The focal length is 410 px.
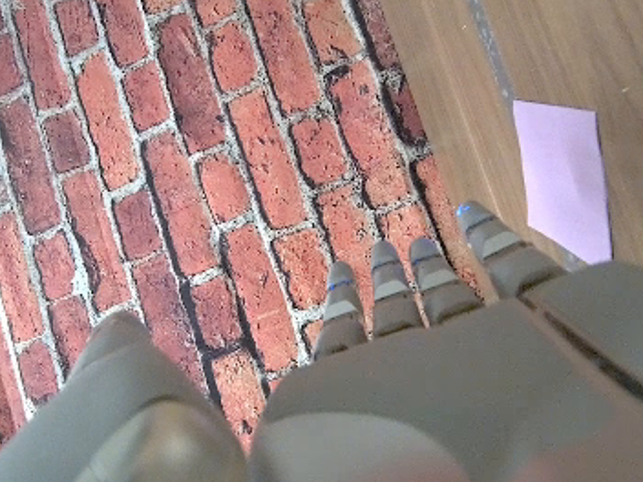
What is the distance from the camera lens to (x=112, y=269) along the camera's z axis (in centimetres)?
56.3

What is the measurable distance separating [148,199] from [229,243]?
5.12 inches

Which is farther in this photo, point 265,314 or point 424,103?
point 265,314

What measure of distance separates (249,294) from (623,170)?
438 mm

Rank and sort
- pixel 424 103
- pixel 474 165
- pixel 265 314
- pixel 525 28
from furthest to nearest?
pixel 265 314 → pixel 424 103 → pixel 474 165 → pixel 525 28

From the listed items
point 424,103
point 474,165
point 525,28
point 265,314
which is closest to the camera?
point 525,28

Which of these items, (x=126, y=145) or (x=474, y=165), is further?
(x=126, y=145)

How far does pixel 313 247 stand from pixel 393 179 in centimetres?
13.1

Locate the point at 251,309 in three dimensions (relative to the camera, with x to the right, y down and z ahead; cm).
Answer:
(-9.4, 8.3, 53.7)

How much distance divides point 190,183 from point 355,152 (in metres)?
0.227

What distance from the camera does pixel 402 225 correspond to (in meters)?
0.521

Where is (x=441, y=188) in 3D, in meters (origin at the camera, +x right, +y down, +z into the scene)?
(0.151, -0.061, 0.517)

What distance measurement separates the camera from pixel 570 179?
0.698ft

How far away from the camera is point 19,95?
0.595 m

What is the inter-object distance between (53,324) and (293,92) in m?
0.451

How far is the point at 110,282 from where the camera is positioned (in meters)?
0.563

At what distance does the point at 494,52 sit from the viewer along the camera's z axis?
252 mm

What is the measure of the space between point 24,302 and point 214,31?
0.447m

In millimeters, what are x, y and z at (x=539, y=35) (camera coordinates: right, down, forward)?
(106, -92, 199)

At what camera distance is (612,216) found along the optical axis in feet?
0.625

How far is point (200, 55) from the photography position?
0.559m

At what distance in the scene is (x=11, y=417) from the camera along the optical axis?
579 mm

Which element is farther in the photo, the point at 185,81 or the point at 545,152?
the point at 185,81
